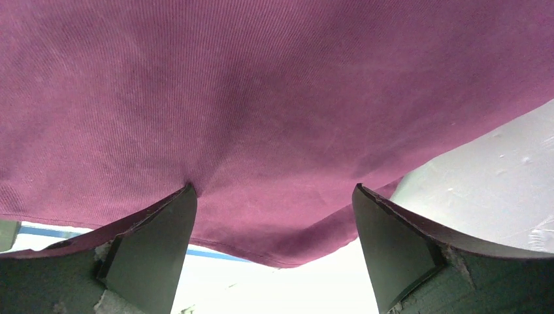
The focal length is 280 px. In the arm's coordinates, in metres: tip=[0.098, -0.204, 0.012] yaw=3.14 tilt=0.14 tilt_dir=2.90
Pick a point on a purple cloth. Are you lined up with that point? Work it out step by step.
Purple cloth: pixel (276, 101)
Where the gripper would land: (271, 181)
Offset right in the picture ≈ 0.003 m
Offset up in the picture ≈ 0.054 m
Picture right, in the arm's axes = (cos(yaw), sin(yaw)) = (cos(3.14), sin(3.14)) = (-1.000, 0.002)
Picture up, in the arm's axes = (-sin(yaw), cos(yaw)) = (-0.002, -1.000)
Move = offset right × picture right + offset up × picture up = 0.003 × (-1.000, 0.002) + 0.054 × (-0.002, -1.000) = (-0.003, -0.054) m
Target = tip + move = (0.098, -0.204) + (-0.003, -0.054) = (0.095, -0.258) m
Length of the move = √((-0.003)² + (-0.054)²) = 0.054 m
Lined up (within 0.02 m)? 0.054 ≥ 0.02, so no
